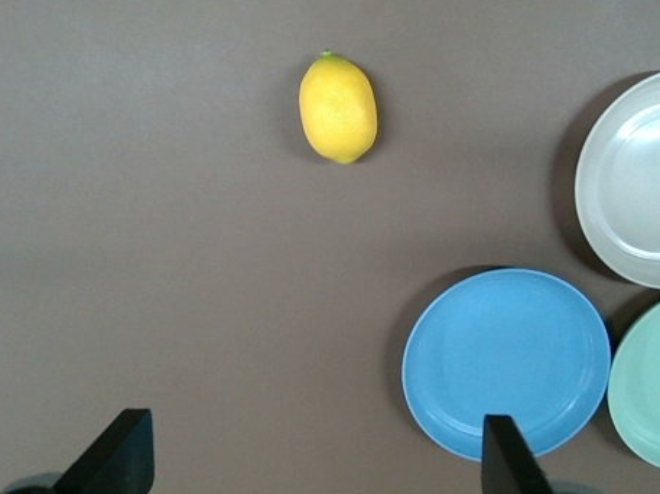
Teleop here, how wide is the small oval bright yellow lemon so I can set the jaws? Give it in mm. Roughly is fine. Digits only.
59
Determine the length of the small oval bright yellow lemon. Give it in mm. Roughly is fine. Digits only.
92
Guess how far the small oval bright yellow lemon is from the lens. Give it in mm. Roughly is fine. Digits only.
438
